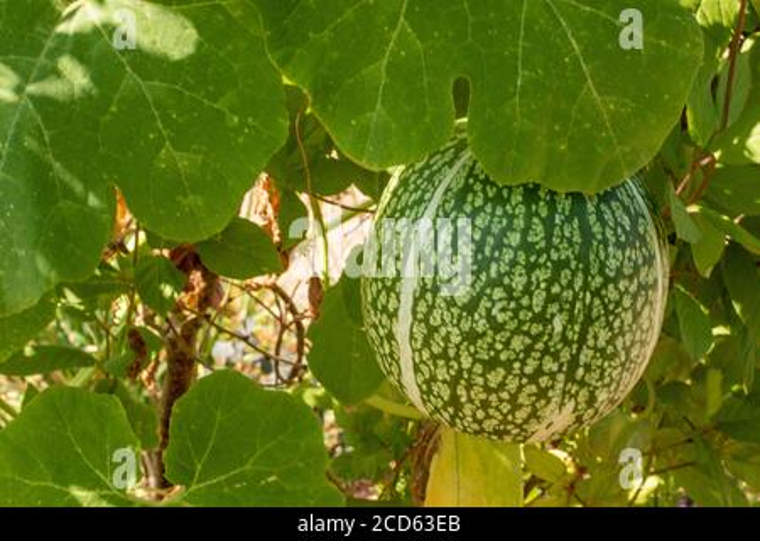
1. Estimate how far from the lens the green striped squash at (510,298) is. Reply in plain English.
Roughly 1.21 m.
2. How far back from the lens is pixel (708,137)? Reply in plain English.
Depth: 1.30 m.
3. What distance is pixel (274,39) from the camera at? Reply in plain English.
It's about 1.16 m away.
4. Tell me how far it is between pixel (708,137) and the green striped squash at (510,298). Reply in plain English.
It's about 0.20 m.
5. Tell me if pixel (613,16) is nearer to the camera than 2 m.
Yes.
